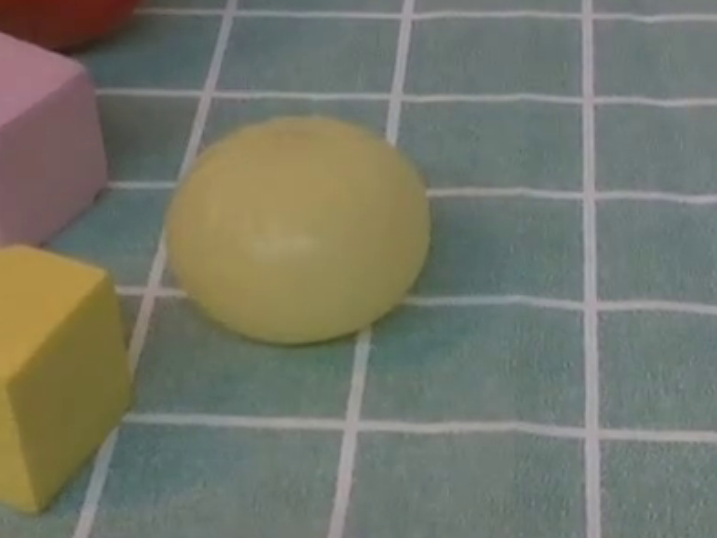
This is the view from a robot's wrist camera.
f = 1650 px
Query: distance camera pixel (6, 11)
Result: 0.409 m
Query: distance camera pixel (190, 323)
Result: 0.354 m
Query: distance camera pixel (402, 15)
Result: 0.448 m
